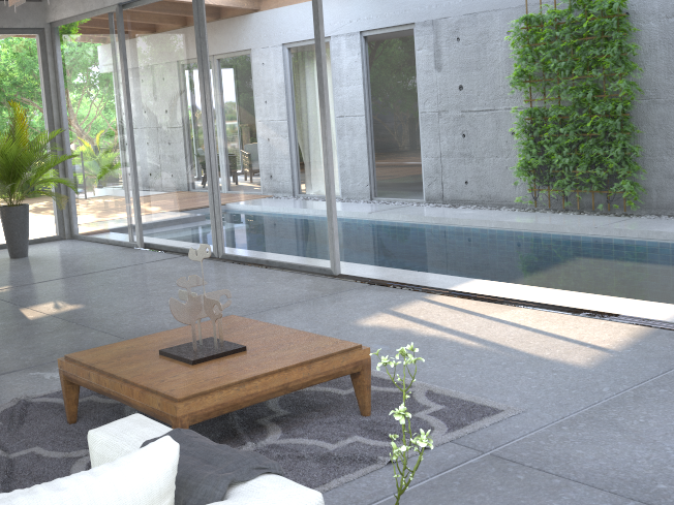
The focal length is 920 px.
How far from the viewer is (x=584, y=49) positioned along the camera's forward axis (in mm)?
10181

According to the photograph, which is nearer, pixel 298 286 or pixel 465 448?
pixel 465 448

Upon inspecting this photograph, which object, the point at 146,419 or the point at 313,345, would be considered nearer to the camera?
the point at 146,419

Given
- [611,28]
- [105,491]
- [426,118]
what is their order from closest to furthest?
[105,491] → [611,28] → [426,118]

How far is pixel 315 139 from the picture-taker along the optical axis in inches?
309

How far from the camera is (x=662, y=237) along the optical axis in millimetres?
9030

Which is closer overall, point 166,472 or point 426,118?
point 166,472

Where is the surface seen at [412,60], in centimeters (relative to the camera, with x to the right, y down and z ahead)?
(105, -265, 1256)

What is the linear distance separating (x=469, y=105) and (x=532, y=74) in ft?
3.92

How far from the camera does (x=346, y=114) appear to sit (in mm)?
13647

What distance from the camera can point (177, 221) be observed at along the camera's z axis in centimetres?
981

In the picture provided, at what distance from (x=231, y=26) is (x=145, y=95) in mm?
1830

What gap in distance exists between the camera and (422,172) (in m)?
12.7

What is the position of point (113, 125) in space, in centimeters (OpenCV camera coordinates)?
(-257, -146, 1042)

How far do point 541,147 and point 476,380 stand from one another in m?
6.60

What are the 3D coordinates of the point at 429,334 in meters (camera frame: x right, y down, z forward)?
(0.58, 0.51, 5.78)

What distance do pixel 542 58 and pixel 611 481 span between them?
7948 millimetres

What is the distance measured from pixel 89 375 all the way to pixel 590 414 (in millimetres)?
2277

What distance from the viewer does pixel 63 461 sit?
4007 millimetres

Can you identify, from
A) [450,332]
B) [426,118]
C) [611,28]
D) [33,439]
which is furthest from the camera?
[426,118]

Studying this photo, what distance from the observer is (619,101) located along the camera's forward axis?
9987mm

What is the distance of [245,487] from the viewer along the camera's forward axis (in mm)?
2357

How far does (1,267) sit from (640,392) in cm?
722
